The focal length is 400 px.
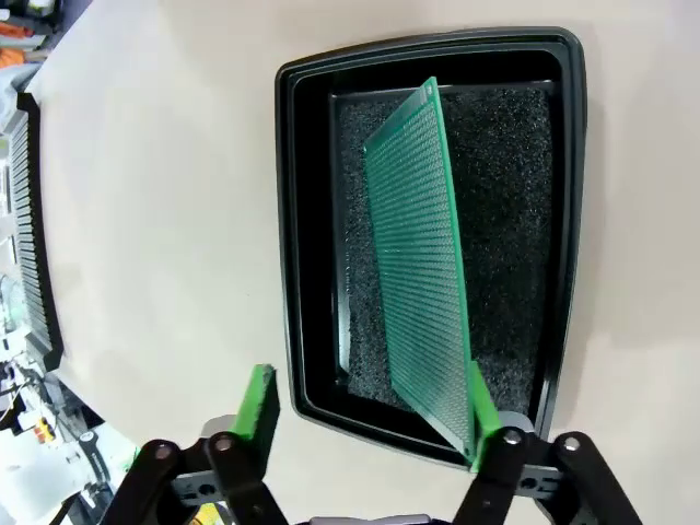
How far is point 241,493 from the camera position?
3.25 inches

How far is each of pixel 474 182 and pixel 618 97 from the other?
0.247 ft

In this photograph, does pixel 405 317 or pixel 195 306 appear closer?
pixel 405 317

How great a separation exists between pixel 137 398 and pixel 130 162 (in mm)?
275

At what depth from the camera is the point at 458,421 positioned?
118mm

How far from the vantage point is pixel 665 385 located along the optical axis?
13.4 cm

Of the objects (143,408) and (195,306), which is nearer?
(195,306)

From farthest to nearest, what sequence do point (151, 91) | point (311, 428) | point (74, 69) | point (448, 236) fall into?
point (74, 69), point (151, 91), point (311, 428), point (448, 236)

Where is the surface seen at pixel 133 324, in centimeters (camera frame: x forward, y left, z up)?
(36.8, 22.9, -5.4)

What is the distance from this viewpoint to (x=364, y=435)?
19.3 cm

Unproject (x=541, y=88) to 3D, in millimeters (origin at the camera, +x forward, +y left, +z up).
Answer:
(133, -76, 74)

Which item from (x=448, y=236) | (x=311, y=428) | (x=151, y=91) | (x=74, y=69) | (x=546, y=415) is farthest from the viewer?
(x=74, y=69)

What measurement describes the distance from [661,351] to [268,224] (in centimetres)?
22.5

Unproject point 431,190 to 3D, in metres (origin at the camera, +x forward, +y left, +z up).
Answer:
(0.116, -0.024, 0.025)

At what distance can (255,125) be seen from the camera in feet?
0.744

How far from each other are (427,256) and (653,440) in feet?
0.498

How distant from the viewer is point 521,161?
0.145 m

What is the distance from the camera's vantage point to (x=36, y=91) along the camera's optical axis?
0.482m

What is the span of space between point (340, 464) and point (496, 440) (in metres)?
0.182

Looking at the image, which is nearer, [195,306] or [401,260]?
[401,260]

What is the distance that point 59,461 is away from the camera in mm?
619

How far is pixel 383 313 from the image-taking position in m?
0.193

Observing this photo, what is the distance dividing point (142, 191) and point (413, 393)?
0.938 ft
